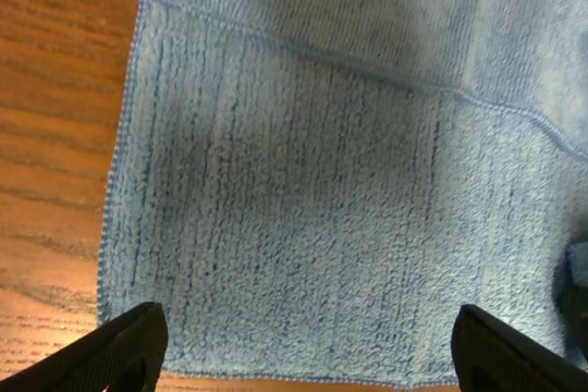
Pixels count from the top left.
Determine the lateral and vertical displacement of the end effector required to align it with the cloth at (315, 207) in the end effector's frame.
Answer:
0.4 cm to the right and 0.1 cm up
how far ahead along the gripper direction is the cloth at (315, 207)
Answer:
6.4 cm
